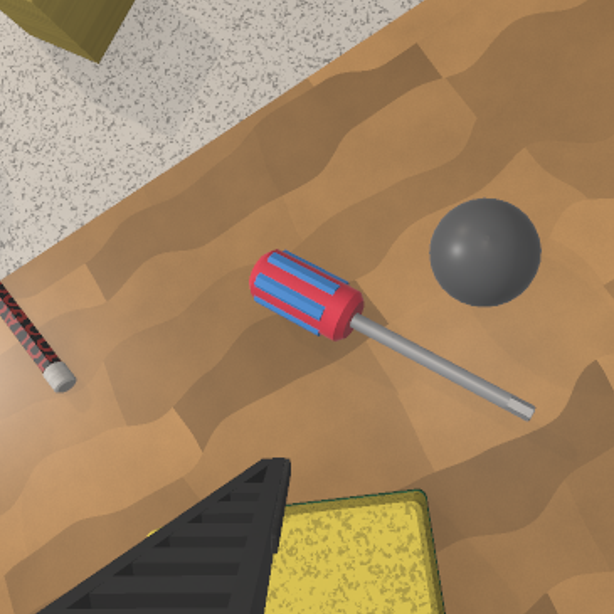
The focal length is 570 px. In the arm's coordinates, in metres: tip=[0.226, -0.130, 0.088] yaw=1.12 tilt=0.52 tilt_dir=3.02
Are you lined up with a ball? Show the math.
Ball: at (485, 253)
Going straight down, the gripper lands at: (481, 435)
Error right in the image ≈ 0.004 m
Error up in the image ≈ 0.065 m
Image right, in the arm's axes = (cos(yaw), sin(yaw)) = (cos(1.12), sin(1.12)) = (0.436, 0.900)
Image up, in the arm's axes = (-sin(yaw), cos(yaw)) = (-0.900, 0.436)
Move = error right × image right + error up × image up = 0.004 × (0.436, 0.900) + 0.065 × (-0.900, 0.436) = (-0.057, 0.032) m
Goal = tip + move = (0.226, -0.130) + (-0.057, 0.032) = (0.169, -0.098) m
Length of the move = √((-0.057)² + 0.032²) = 0.065 m
Lined up (within 0.02 m)? 0.065 ≥ 0.02, so no
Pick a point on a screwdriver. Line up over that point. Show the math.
Screwdriver: at (342, 313)
Going straight down, the gripper lands at: (481, 435)
Error right in the image ≈ -0.052 m
Error up in the image ≈ 0.048 m
Image right, in the arm's axes = (cos(yaw), sin(yaw)) = (cos(1.12), sin(1.12)) = (0.436, 0.900)
Image up, in the arm's axes = (-sin(yaw), cos(yaw)) = (-0.900, 0.436)
Move = error right × image right + error up × image up = -0.052 × (0.436, 0.900) + 0.048 × (-0.900, 0.436) = (-0.066, -0.026) m
Goal = tip + move = (0.226, -0.130) + (-0.066, -0.026) = (0.160, -0.156) m
Length of the move = √((-0.066)² + (-0.026)²) = 0.071 m
Lined up already (within 0.02 m)? 0.071 ≥ 0.02, so no
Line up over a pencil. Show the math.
Pencil: at (10, 313)
Going straight down, the gripper lands at: (481, 435)
Error right in the image ≈ -0.220 m
Error up in the image ≈ 0.057 m
Image right, in the arm's axes = (cos(yaw), sin(yaw)) = (cos(1.12), sin(1.12)) = (0.436, 0.900)
Image up, in the arm's axes = (-sin(yaw), cos(yaw)) = (-0.900, 0.436)
Move = error right × image right + error up × image up = -0.220 × (0.436, 0.900) + 0.057 × (-0.900, 0.436) = (-0.147, -0.173) m
Goal = tip + move = (0.226, -0.130) + (-0.147, -0.173) = (0.079, -0.303) m
Length of the move = √((-0.147)² + (-0.173)²) = 0.227 m
Lined up already (within 0.02 m)? 0.227 ≥ 0.02, so no
